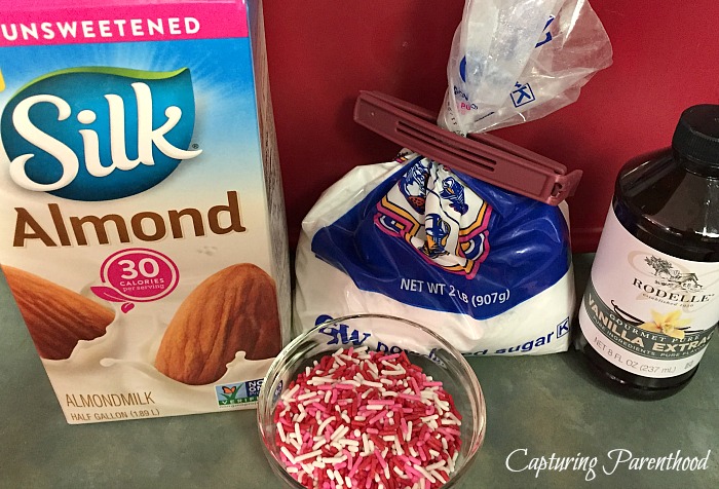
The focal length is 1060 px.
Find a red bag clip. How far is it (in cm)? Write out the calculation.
Position in the image: (467, 149)
Edge pixels: (354, 106), (572, 192)
Size in the image = √((572 - 354)² + (192 - 106)²) = 234 px
Physical size ≈ 10.0 cm
Distance = focal length × physical size / size in the image = 1060 × 10.0 / 234 = 45.3 cm
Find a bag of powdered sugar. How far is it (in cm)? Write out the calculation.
Position in the image: (439, 258)
Edge pixels: (303, 231), (572, 285)
Size in the image = √((572 - 303)² + (285 - 231)²) = 274 px
Physical size ≈ 12.4 cm
Distance = focal length × physical size / size in the image = 1060 × 12.4 / 274 = 48.0 cm
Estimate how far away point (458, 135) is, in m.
0.453
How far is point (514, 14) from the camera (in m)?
0.416
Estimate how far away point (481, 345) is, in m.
0.487
